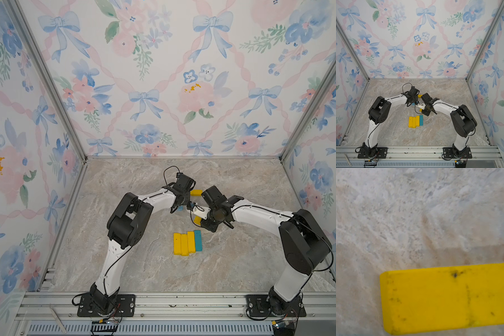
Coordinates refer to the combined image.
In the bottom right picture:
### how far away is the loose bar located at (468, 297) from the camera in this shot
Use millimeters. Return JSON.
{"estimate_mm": 110}

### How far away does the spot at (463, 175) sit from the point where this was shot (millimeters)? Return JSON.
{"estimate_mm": 144}

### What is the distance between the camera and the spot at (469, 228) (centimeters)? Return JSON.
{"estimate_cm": 13.8}

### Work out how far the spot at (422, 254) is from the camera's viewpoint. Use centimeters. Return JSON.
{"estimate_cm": 12.1}

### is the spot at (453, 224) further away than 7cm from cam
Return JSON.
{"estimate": true}

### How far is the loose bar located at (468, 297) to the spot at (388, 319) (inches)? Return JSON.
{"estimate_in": 1.7}

